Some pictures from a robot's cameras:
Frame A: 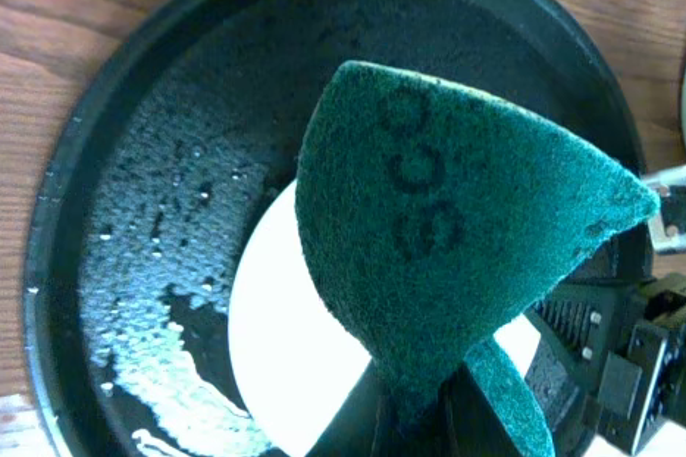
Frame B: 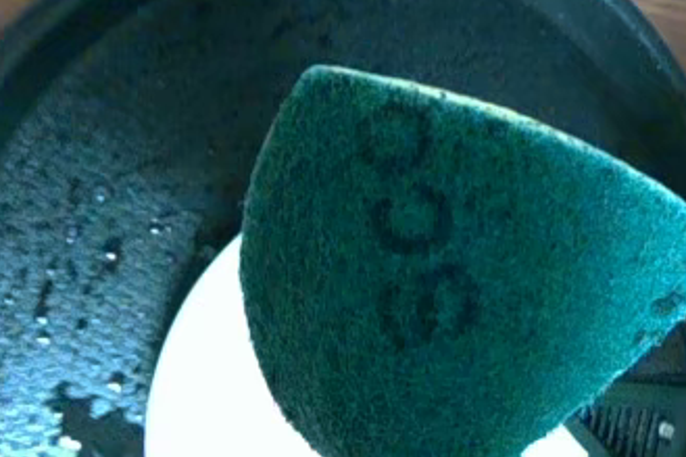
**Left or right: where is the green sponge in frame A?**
right

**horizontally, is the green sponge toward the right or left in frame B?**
right

